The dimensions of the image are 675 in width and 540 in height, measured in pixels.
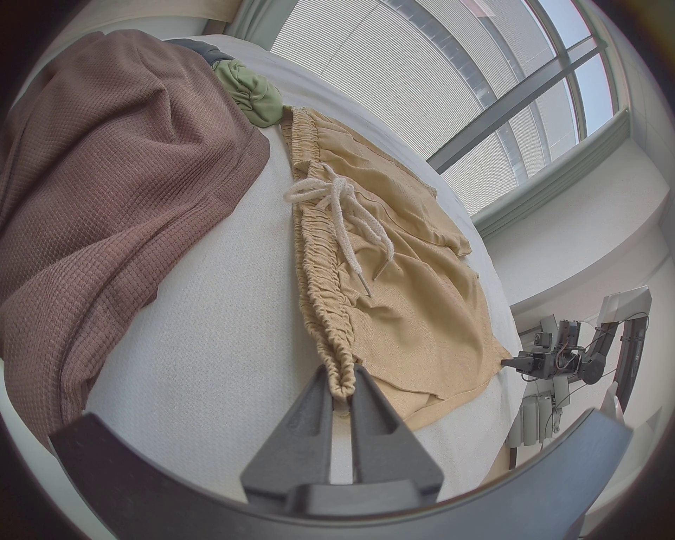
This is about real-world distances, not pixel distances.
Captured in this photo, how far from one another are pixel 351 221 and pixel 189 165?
0.12 metres

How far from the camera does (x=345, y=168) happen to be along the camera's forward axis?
174 millimetres

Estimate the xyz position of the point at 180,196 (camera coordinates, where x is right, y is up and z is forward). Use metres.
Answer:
(-0.088, 0.042, 0.078)

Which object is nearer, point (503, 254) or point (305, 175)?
point (305, 175)

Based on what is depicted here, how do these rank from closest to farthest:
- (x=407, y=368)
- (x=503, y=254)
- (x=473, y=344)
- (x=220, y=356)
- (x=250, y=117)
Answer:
(x=220, y=356) < (x=407, y=368) < (x=250, y=117) < (x=473, y=344) < (x=503, y=254)

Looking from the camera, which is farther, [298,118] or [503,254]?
[503,254]

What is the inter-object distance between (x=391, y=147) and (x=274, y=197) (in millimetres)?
518

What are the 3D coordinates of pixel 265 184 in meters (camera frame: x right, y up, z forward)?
(-0.062, 0.075, 0.142)

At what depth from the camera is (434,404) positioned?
12.9cm

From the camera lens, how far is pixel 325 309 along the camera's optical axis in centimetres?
9.6

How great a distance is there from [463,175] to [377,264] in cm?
163.5

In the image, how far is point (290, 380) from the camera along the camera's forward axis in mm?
89

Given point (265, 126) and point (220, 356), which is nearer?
point (220, 356)

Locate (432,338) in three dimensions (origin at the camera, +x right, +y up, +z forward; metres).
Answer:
(0.098, -0.069, 0.168)

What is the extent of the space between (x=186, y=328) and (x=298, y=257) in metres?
0.08

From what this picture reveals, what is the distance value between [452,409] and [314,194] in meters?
0.25

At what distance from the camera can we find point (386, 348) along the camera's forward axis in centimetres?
12.4

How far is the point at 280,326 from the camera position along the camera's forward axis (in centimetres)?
10.0

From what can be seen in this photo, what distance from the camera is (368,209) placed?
0.17 metres

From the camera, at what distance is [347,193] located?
13.9 centimetres

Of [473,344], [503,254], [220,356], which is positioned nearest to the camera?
[220,356]

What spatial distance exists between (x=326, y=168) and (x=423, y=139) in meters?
1.42

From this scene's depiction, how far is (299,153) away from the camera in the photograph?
16.6cm
